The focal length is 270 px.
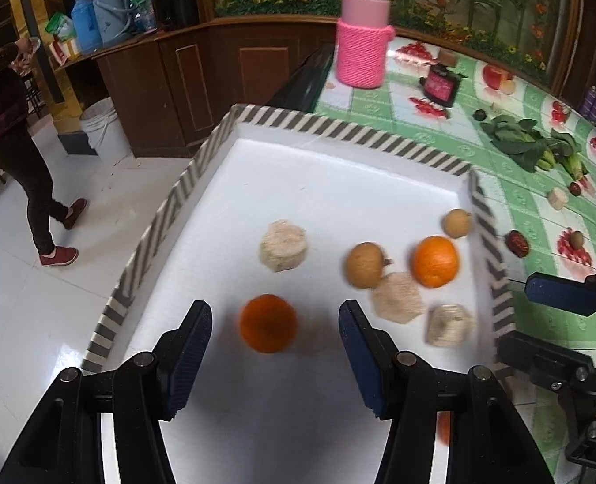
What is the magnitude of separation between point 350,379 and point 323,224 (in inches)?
4.13

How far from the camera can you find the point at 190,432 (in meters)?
0.11

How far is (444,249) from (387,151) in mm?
103

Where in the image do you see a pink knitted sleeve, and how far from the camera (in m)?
[361,39], 0.287 m

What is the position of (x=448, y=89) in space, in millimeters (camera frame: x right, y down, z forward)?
(236, -228, 322)

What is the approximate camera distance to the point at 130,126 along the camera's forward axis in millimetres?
1226

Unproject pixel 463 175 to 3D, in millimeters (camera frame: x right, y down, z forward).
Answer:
(153, -59, 212)

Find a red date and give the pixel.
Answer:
(518, 244)

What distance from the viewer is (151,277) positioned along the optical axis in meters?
0.14

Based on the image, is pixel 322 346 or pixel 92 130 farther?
pixel 92 130

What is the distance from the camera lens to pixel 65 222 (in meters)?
1.10

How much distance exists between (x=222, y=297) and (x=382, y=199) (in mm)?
142

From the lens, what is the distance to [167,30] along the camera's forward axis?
0.85 m

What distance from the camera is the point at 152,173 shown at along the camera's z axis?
132.0 cm

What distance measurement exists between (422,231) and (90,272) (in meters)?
1.29

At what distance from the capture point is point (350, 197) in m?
0.21

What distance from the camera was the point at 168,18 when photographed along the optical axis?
31.66 inches

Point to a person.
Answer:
(1,114)

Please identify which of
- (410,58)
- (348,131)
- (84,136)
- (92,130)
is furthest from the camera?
(84,136)

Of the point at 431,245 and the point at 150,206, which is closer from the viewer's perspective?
the point at 431,245
